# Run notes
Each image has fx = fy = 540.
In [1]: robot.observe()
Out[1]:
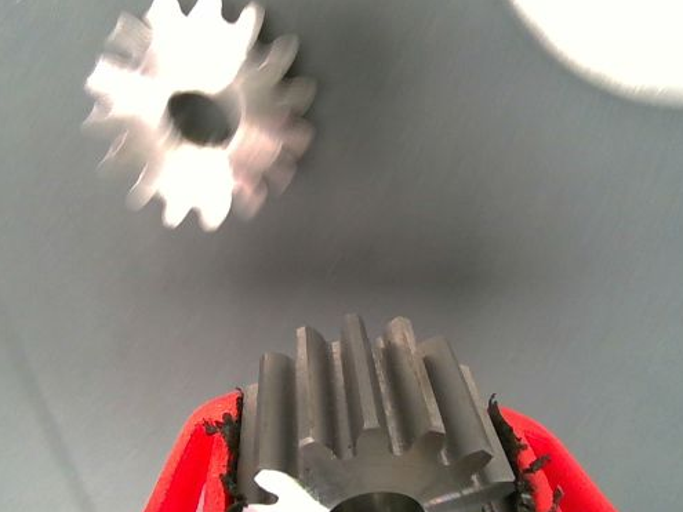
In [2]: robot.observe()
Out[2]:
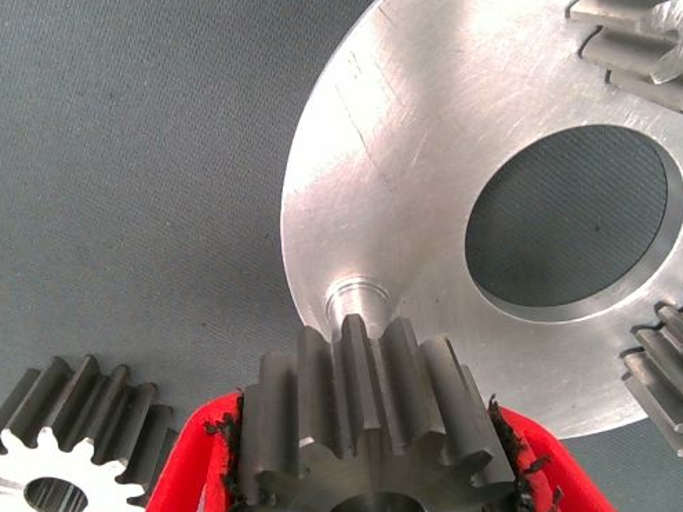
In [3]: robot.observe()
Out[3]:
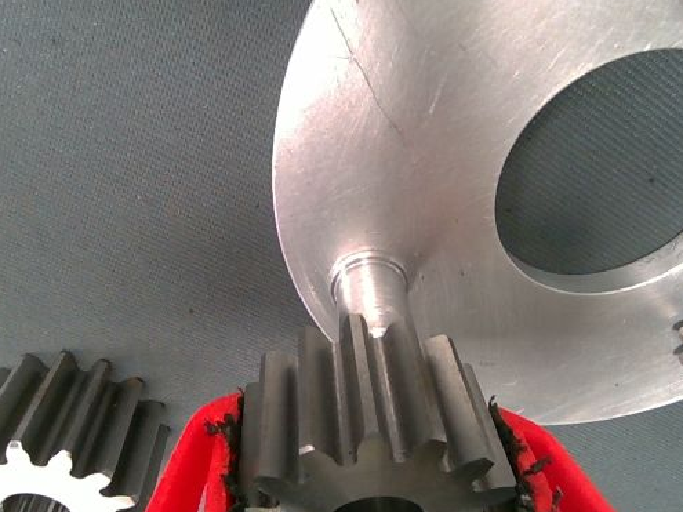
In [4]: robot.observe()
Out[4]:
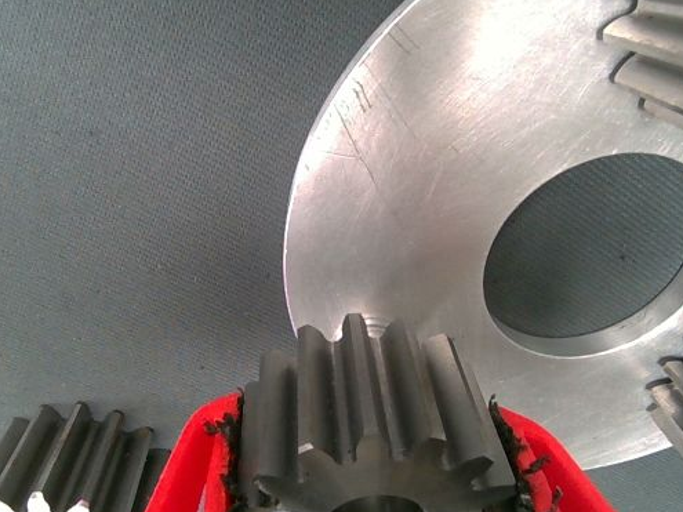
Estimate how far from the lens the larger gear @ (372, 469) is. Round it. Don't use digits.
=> seven centimetres
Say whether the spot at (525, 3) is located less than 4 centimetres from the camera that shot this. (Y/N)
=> N
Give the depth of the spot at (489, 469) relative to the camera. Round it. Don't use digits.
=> eight centimetres
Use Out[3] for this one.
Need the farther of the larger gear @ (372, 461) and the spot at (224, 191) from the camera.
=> the spot at (224, 191)
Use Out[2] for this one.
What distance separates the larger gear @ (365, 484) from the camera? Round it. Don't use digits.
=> seven centimetres
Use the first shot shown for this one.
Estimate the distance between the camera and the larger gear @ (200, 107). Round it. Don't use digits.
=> thirteen centimetres
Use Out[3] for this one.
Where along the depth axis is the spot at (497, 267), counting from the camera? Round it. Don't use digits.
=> twelve centimetres
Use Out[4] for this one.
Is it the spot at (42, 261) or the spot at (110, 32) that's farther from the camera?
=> the spot at (42, 261)
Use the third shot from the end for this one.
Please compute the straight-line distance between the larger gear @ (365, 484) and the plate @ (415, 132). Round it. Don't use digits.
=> seven centimetres
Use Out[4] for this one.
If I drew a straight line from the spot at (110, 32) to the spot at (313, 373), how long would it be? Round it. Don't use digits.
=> seven centimetres
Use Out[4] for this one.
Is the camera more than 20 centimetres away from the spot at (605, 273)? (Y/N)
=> N
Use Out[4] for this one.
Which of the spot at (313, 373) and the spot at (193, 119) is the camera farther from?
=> the spot at (193, 119)
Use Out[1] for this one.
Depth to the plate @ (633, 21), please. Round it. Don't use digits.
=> fifteen centimetres
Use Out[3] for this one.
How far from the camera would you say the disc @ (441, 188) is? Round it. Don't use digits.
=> eleven centimetres
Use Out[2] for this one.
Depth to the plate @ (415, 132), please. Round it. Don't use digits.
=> twelve centimetres
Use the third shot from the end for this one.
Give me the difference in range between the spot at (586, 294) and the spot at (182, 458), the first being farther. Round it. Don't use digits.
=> seven centimetres
